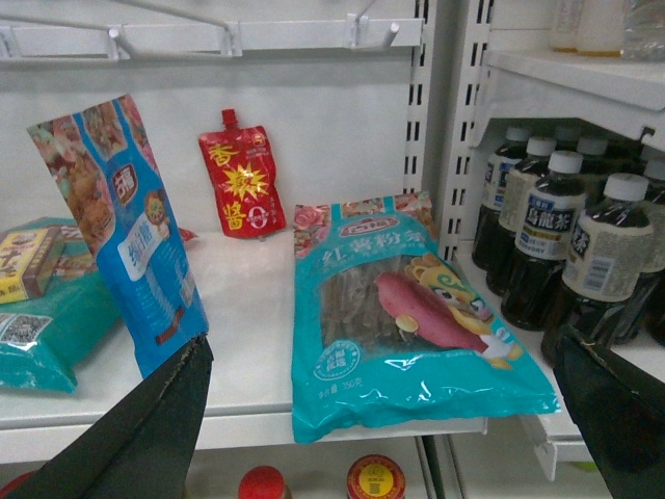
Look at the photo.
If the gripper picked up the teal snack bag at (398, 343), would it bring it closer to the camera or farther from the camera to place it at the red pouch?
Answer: Farther
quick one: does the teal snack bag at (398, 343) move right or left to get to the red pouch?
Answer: Left
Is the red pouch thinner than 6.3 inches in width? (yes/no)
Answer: Yes
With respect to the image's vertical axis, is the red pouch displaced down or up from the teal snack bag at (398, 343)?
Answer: Up
